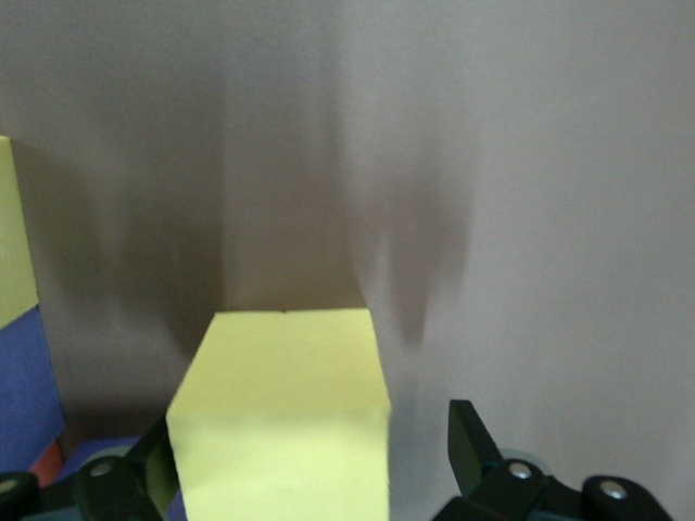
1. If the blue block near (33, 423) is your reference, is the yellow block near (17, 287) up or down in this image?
up
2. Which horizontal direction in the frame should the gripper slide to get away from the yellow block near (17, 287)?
right
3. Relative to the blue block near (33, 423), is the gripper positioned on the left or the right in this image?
right
